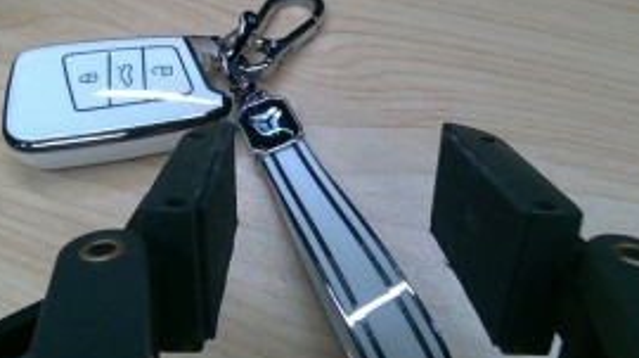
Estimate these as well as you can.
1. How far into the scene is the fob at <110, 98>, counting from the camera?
The depth is 14.7 cm.
